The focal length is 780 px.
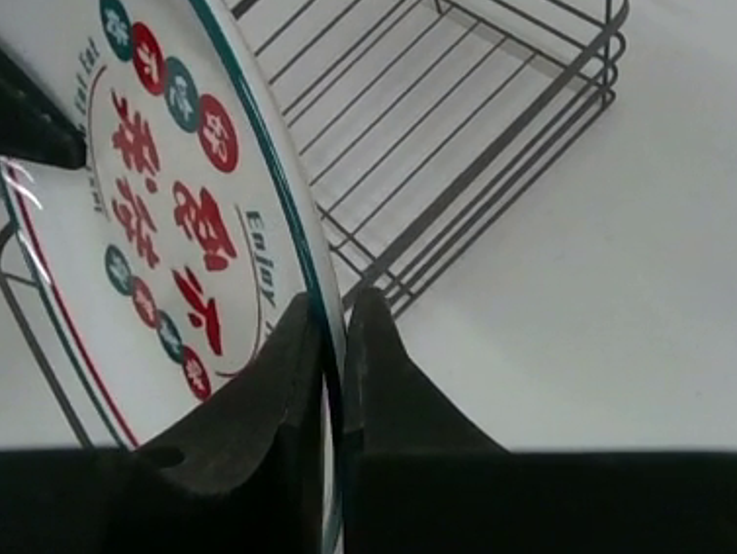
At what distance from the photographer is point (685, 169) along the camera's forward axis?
487 mm

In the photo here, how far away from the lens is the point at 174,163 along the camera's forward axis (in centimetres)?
19.6

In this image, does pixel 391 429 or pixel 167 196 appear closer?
pixel 391 429

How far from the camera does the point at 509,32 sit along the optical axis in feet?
1.90

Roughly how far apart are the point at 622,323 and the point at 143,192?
0.33 m

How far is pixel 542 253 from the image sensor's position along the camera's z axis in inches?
19.73

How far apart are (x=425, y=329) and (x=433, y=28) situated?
25.8 cm

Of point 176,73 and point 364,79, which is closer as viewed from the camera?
point 176,73

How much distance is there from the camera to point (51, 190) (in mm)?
259

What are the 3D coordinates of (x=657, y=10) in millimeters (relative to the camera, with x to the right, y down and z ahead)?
(210, -193, 543)

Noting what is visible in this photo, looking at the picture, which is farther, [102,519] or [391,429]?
[391,429]

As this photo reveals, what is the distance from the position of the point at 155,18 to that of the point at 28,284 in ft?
1.85

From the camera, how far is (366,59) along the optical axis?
62.9cm

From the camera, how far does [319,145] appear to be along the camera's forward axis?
608 millimetres

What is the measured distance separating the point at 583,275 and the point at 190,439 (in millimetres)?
433

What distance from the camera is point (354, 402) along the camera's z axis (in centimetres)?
9.3

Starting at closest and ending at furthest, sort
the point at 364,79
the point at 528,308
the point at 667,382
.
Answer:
1. the point at 667,382
2. the point at 528,308
3. the point at 364,79

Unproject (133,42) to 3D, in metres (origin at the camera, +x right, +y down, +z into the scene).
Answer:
(-0.058, -0.058, 0.186)

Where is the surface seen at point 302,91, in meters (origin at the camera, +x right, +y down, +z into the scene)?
(-0.056, -0.157, 0.643)

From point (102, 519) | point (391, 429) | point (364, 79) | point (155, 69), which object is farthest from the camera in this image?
point (364, 79)

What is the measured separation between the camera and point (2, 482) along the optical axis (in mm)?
34

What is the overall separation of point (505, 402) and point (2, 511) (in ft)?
1.49

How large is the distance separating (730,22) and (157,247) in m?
0.46
